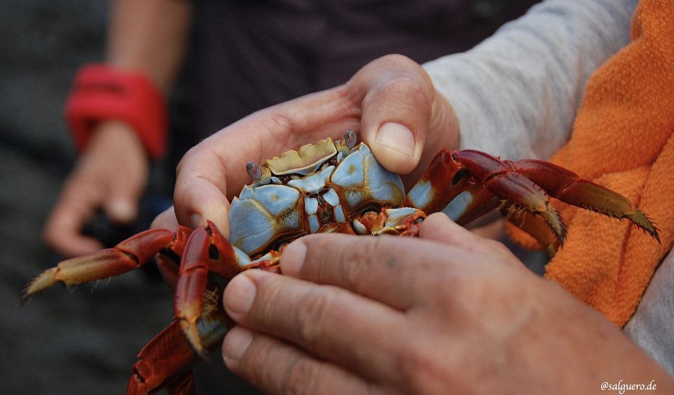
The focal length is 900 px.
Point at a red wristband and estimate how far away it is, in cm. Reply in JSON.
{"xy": [116, 105], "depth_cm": 58.1}
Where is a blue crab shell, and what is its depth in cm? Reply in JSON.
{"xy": [311, 197], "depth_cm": 36.0}
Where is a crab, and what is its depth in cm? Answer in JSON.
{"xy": [324, 205], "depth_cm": 36.2}
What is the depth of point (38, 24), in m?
0.722
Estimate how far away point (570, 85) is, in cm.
42.5
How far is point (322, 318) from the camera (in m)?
0.283
